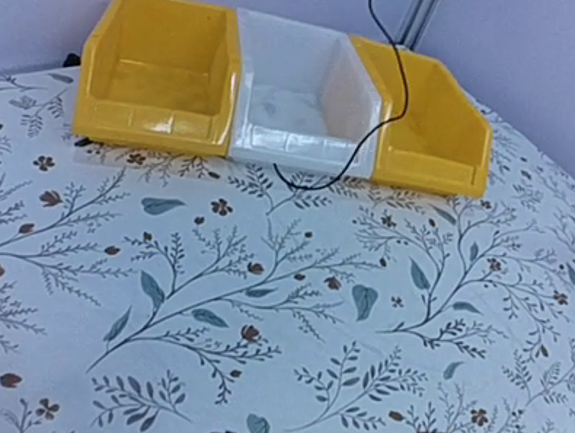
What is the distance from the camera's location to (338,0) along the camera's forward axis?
0.667m

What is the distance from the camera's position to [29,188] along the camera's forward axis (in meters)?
0.325

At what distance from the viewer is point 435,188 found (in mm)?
437

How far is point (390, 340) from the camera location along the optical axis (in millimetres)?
323

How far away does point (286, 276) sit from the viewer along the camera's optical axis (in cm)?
34.0

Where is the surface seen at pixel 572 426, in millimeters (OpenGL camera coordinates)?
(207, -157, -302)

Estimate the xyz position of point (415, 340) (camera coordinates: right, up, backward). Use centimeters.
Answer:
(8.8, -8.6, -32.8)

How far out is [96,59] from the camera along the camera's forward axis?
1.135 feet

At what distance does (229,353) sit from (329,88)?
0.316 meters

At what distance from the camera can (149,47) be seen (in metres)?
0.470

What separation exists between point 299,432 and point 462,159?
0.317m

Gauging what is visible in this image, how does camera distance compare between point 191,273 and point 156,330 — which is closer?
point 156,330

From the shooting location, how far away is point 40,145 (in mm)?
360

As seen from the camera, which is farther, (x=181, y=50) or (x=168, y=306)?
(x=181, y=50)

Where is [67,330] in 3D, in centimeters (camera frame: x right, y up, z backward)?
(-12.6, -6.5, -26.1)

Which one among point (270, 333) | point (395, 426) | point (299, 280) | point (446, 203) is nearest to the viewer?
point (395, 426)

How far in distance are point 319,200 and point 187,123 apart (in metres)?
0.126

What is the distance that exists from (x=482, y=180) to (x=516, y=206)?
0.316 ft

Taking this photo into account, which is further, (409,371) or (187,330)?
(409,371)

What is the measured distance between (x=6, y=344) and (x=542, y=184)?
1.912 feet

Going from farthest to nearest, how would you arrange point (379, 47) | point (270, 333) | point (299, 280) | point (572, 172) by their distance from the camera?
point (572, 172)
point (379, 47)
point (299, 280)
point (270, 333)

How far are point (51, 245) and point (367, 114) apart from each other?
0.872 feet

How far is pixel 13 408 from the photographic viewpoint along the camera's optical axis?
217 millimetres
